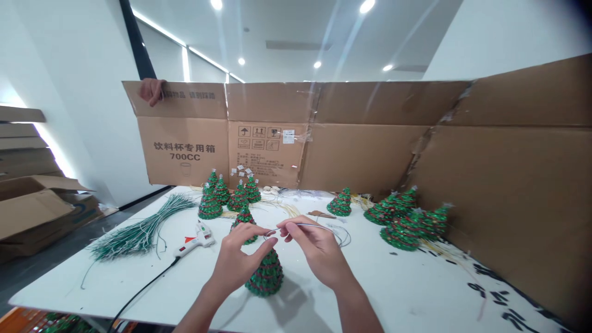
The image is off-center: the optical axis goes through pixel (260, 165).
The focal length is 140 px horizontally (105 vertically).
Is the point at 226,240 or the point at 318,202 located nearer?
the point at 226,240

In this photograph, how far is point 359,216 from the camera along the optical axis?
25.72 inches

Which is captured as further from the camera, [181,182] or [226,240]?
[181,182]

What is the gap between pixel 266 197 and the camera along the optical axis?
76.8 centimetres

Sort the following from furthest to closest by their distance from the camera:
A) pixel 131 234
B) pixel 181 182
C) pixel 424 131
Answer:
1. pixel 181 182
2. pixel 424 131
3. pixel 131 234

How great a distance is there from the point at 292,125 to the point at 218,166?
0.48 metres

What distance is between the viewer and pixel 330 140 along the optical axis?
66.2cm

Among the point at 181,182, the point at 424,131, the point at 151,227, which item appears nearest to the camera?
the point at 151,227

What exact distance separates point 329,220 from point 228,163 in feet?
1.97

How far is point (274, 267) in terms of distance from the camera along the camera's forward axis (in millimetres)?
327

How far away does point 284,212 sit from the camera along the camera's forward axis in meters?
0.65

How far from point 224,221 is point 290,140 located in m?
0.54

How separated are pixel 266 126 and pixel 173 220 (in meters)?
0.65

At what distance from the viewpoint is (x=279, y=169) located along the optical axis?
73.9cm

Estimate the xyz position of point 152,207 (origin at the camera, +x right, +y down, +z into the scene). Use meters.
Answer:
(-0.478, 0.244, 0.639)

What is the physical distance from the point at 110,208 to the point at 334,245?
88.34 inches

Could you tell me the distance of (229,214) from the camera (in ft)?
2.04

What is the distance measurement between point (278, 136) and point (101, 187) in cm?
208.9

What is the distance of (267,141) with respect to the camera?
701mm

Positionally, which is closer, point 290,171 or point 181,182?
point 290,171

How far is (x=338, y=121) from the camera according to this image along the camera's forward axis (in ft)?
2.04

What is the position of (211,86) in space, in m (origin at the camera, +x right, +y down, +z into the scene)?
(-0.209, -0.449, 0.618)

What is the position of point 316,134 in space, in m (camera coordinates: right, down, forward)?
(0.254, -0.187, 0.664)
